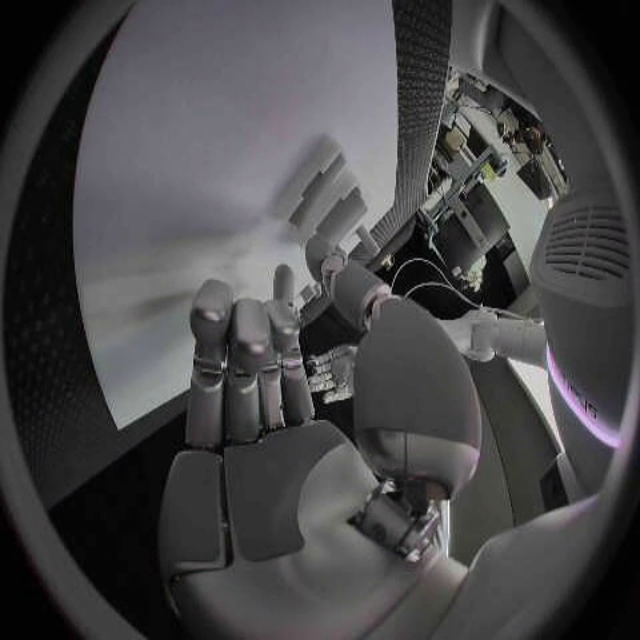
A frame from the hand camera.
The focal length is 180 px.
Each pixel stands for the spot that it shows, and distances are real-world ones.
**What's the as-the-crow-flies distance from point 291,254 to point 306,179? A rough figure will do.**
The distance is about 3 in.

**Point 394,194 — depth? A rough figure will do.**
Close to 11 in.

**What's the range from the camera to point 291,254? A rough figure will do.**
Somewhere near 7 in.

